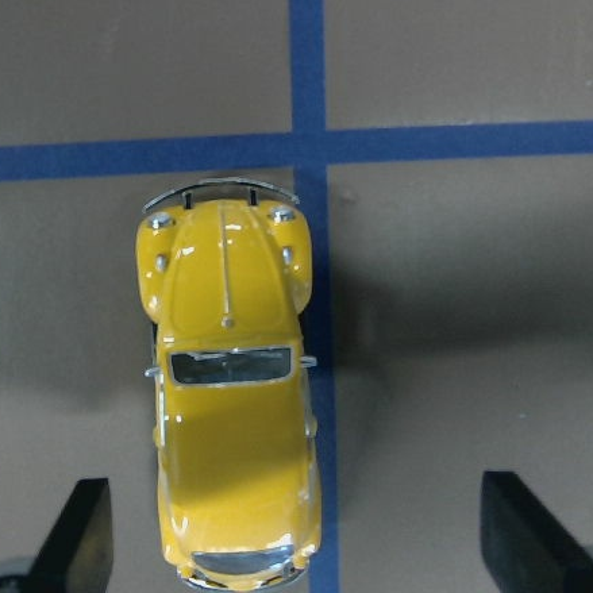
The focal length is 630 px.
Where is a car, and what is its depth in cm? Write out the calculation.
Location: (222, 258)
Opposite edges: (155, 387), (308, 382)
Span in the image = sqrt((308 - 155)^2 + (387 - 382)^2) = 153 px
Real span: about 4.1 cm
Depth = focal length * real span / span in the image = 630 * 4.1 / 153 = 16.9 cm
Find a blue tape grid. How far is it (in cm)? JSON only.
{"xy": [312, 147], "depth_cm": 18.8}
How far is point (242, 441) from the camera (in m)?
0.159
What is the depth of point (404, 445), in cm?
20.4
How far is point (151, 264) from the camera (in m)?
0.170
